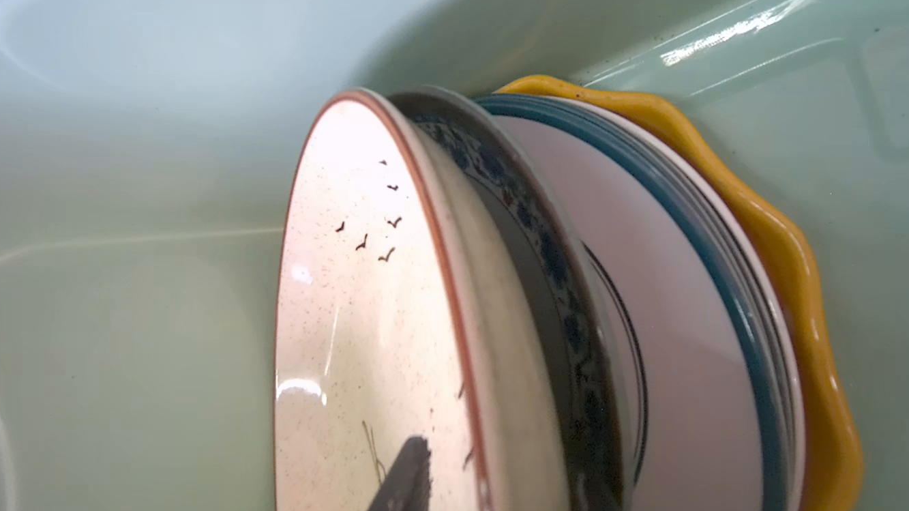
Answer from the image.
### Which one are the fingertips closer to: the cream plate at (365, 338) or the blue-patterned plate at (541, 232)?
the blue-patterned plate

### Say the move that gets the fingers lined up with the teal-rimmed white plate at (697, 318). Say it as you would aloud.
right: two inches / up: one inch

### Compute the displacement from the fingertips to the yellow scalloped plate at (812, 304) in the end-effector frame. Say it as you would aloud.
right: three inches / up: zero inches / forward: one inch

